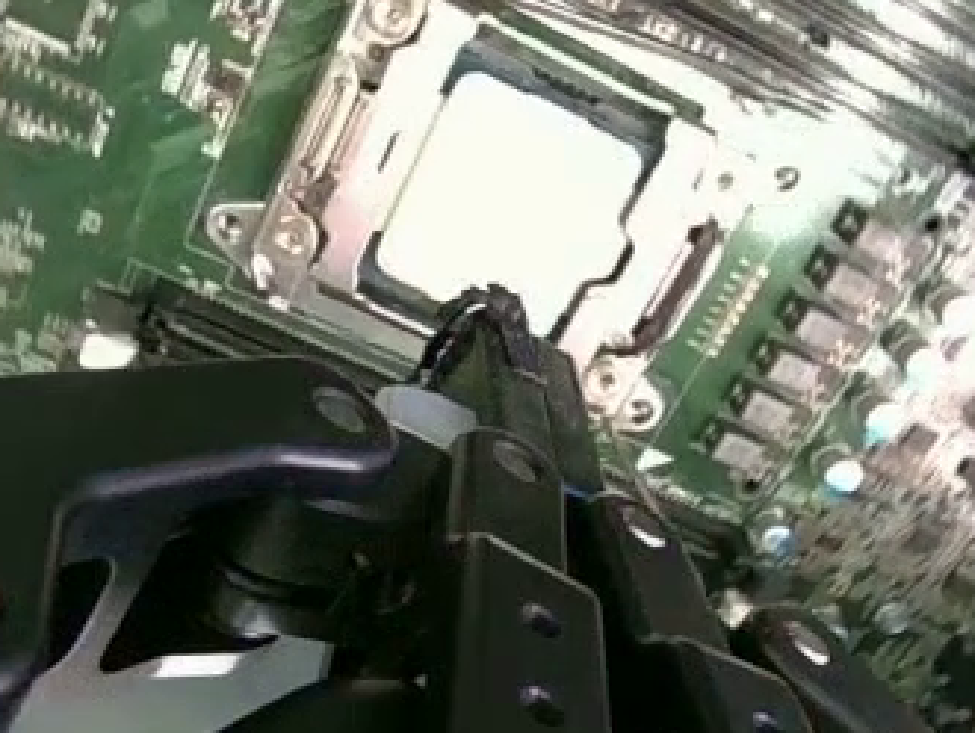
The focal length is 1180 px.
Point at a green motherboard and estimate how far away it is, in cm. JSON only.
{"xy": [10, 28], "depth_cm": 21.8}
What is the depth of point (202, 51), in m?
0.219
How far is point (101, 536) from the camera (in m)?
0.093
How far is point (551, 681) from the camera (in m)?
0.088
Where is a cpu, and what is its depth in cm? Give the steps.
Pixel: (509, 199)
Opposite edges: (418, 163), (617, 262)
Apparent span = sqrt((617 - 418)^2 + (262 - 163)^2) = 222 px
Physical span: about 4.3 cm
Depth = focal length * physical span / apparent span = 1180 * 4.3 / 222 = 22.9 cm
